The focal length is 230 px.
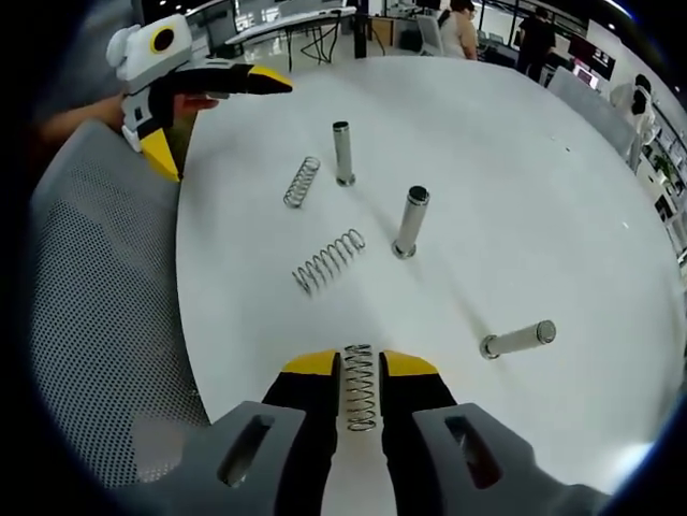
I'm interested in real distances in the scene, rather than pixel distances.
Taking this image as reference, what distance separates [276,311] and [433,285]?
0.342ft

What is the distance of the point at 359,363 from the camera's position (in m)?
0.12

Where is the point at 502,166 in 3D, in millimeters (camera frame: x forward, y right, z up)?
(201, 168, 96)

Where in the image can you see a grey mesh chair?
(98, 280)

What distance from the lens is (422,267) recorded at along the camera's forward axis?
0.15 m

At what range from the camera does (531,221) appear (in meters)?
0.16

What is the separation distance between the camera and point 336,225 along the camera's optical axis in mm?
169

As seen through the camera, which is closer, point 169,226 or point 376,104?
point 169,226

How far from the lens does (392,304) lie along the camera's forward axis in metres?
0.14

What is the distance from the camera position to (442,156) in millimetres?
206

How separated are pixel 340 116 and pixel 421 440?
0.31 m

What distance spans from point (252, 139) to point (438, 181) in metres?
0.23

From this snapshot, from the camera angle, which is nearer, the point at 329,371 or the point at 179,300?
the point at 329,371

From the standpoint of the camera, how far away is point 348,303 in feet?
0.46

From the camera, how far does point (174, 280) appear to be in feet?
0.55

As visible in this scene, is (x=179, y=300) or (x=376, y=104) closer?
(x=179, y=300)

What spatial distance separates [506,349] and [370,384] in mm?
81

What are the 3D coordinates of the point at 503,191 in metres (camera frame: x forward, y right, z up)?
(0.182, 0.148, 0.059)
